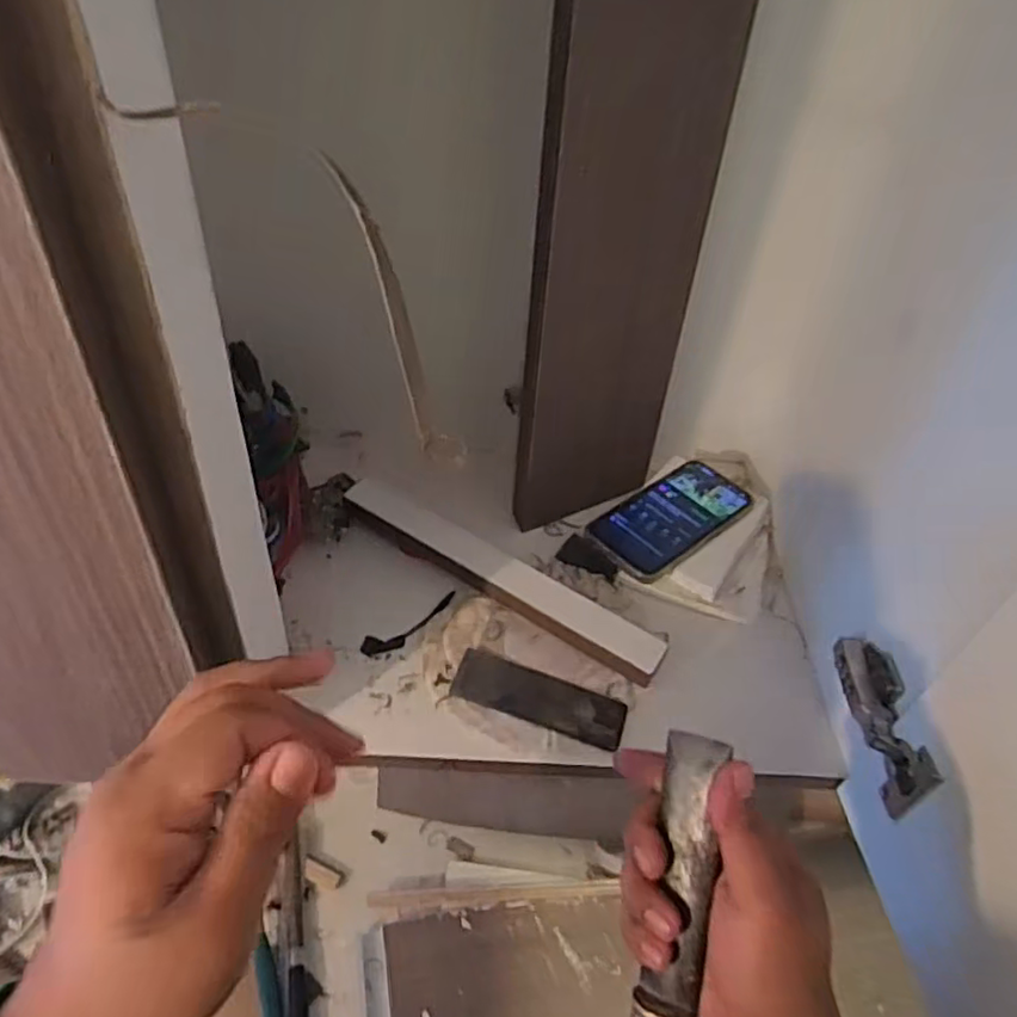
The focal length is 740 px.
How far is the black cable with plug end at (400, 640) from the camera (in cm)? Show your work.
Opposite edges: (359, 649), (452, 600)
Actual span ≈ 8.7 cm
Span in the image = √((452 - 359)² + (649 - 600)²) = 105 px
Distance = focal length · actual span / span in the image = 740 · 8.7 / 105 = 61.3 cm
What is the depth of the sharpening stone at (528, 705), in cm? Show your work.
Opposite edges: (457, 668), (622, 730)
Actual span ≈ 13.7 cm
Span in the image = √((622 - 457)² + (730 - 668)²) = 176 px
Distance = focal length · actual span / span in the image = 740 · 13.7 / 176 = 57.6 cm
